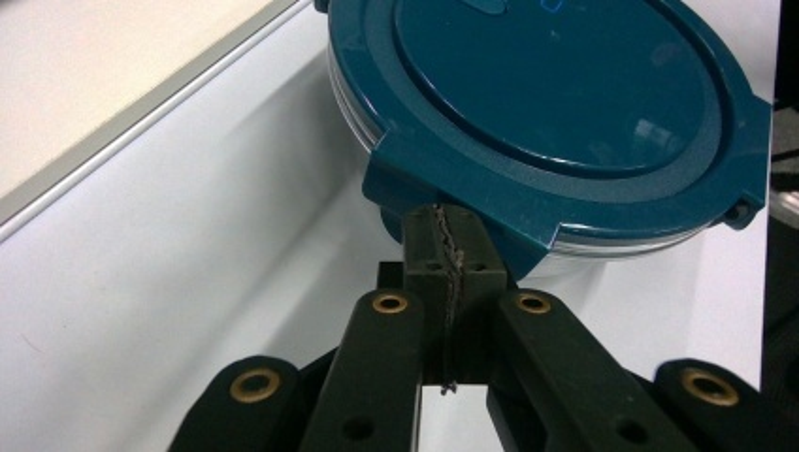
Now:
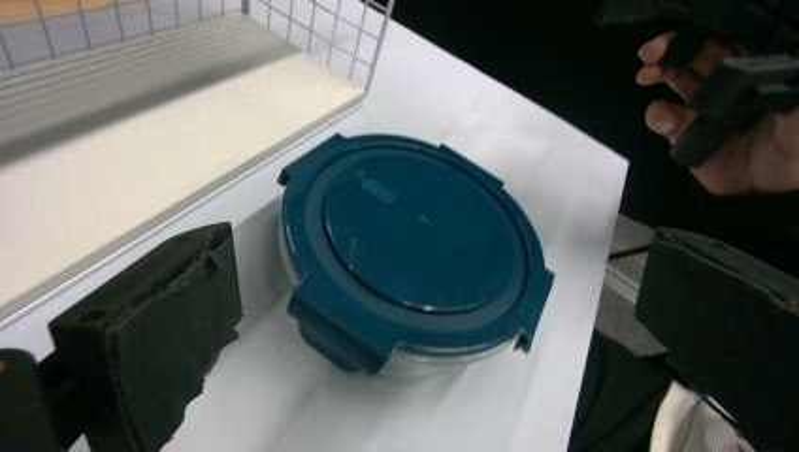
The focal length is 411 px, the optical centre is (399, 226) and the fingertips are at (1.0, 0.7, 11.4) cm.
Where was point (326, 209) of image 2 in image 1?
[400, 27]
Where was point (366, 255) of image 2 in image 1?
[476, 91]
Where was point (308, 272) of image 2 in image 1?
[391, 124]
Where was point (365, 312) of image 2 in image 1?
[496, 180]
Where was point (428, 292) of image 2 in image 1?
[584, 143]
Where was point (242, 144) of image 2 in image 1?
out of view
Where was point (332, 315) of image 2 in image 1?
[442, 189]
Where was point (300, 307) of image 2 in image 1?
[386, 182]
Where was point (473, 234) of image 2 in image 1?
[632, 54]
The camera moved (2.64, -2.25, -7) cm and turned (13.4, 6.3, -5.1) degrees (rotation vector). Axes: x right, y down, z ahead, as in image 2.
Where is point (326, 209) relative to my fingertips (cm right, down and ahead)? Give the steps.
In image 1: (400, 27)
Lens distortion: small
Corrected for the turn = (400, 27) rotated by (-13.4, -6.3, 5.1) degrees = (369, 134)
Parallax in y = 134 - 209 = -75 px
Pixels from centre = 134 - 226 = -92 px
Depth = (focal length * move down - pixels from centre * move ahead) / parallax = (411 * (-2.25) - (-92) * (-7)) / (-75) = (-924.75 - 644) / (-75) = -1568.75 / (-75) = 20.9 cm
Right of the camera = (x - centre x) * depth / focal length = (326 - 399) * 20.9 / 411 = -3.7 cm
Down from the camera = (y - centre y) * depth / focal length = (209 - 226) * 20.9 / 411 = -0.9 cm
From the fingertips = (right, down, depth) - fingertips = (-3.7, -0.9, 20.9) - (1.0, 0.7, 11.4) = (-4.7, -1.6, 9.5) cm
Between the fingers? no
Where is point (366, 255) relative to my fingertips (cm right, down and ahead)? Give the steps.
In image 1: (476, 91)
Lens distortion: small
Corrected for the turn = (476, 91) rotated by (-13.4, -6.3, 5.1) degrees = (434, 198)
Parallax in x = 434 - 366 = 68 px
Pixels from centre = 434 - 399 = 35 px
Depth = (focal length * move right - pixels from centre * move ahead) / parallax = (411 * 2.64 - 35 * (-7)) / 68 = (1085.04 - (-245)) / 68 = 1330.04 / 68 = 19.6 cm
Right of the camera = (x - centre x) * depth / focal length = (366 - 399) * 19.6 / 411 = -1.6 cm
Down from the camera = (y - centre y) * depth / focal length = (255 - 226) * 19.6 / 411 = 1.4 cm
From the fingertips = (right, down, depth) - fingertips = (-1.6, 1.4, 19.6) - (1.0, 0.7, 11.4) = (-2.6, 0.7, 8.2) cm
Between the fingers? no
